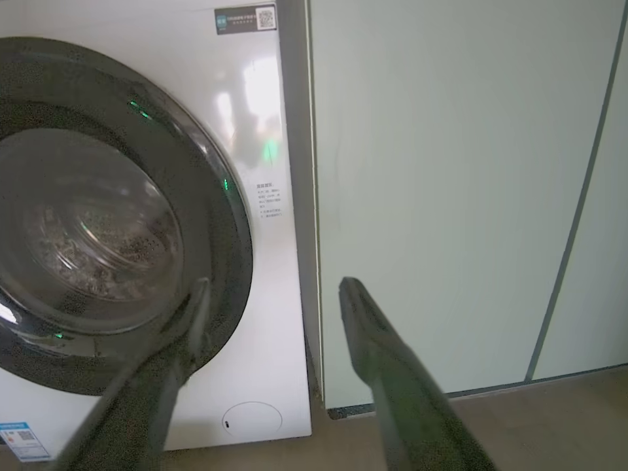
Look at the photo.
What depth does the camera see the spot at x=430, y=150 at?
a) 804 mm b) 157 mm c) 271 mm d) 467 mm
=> d) 467 mm
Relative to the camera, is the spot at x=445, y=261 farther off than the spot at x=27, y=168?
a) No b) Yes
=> b) Yes
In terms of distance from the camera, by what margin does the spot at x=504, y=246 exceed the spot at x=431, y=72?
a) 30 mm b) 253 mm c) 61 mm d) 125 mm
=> d) 125 mm
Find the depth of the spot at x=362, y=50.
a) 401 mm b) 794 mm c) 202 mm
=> a) 401 mm
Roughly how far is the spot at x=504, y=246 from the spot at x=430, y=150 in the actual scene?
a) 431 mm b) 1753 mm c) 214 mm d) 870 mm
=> c) 214 mm
